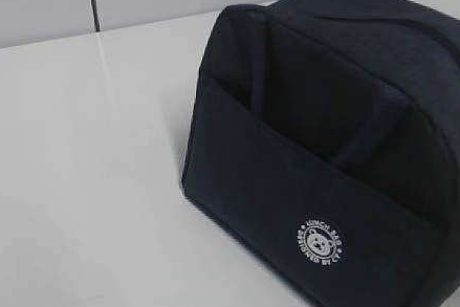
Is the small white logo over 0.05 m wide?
no
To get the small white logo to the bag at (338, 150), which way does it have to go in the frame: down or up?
up
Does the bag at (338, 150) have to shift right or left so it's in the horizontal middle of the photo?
left
